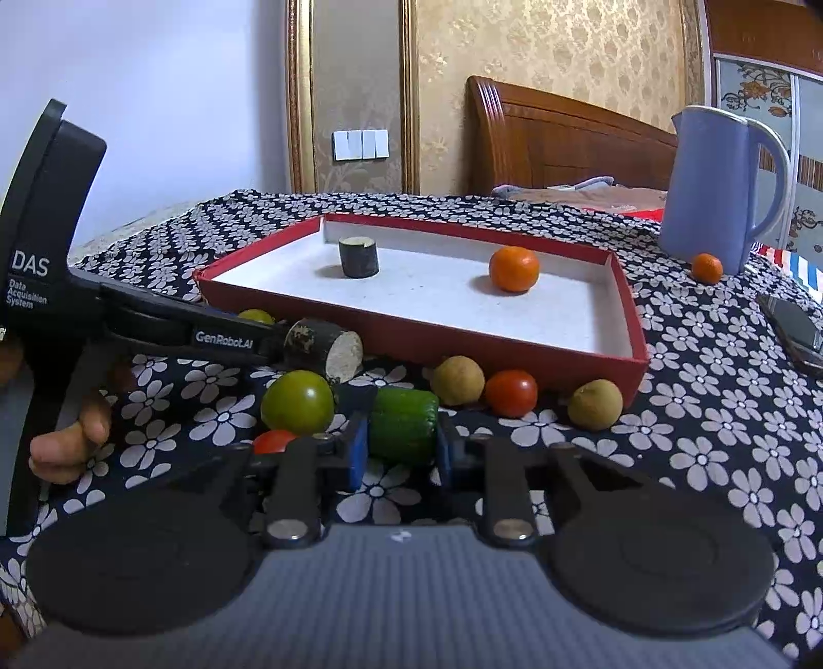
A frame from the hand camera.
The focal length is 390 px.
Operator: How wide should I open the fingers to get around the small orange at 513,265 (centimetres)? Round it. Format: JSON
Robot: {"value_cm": 4}
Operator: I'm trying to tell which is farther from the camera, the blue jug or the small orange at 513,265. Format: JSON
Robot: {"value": "blue jug"}
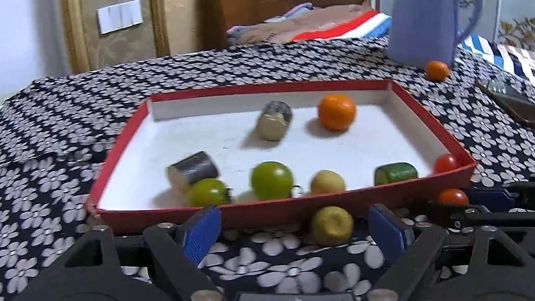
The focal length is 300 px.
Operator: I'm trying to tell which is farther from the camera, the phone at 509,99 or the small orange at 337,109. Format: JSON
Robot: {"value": "phone"}
